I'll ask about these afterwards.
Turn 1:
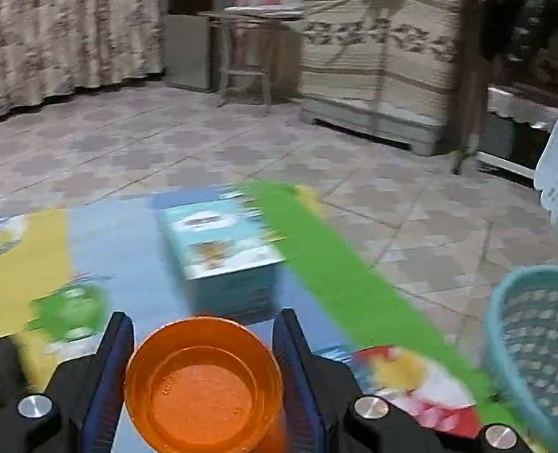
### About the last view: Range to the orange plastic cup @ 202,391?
About 10.2 cm

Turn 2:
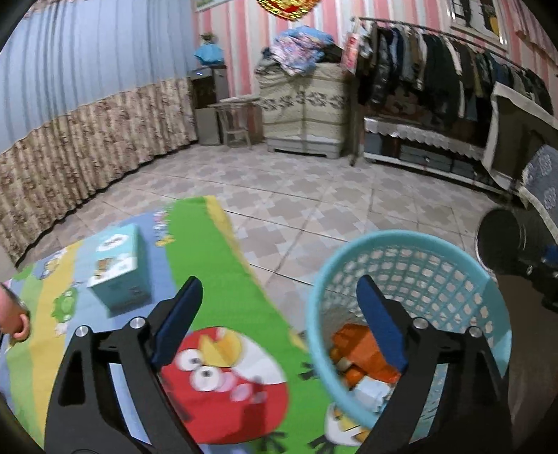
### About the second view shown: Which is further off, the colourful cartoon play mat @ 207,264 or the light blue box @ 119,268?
The colourful cartoon play mat

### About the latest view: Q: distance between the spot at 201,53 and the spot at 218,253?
About 273.9 cm

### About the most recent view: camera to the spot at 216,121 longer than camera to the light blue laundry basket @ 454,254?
Yep

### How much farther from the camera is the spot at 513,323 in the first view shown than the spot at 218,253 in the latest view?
14.5 cm

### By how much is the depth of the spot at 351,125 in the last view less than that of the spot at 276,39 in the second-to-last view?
67.8 cm

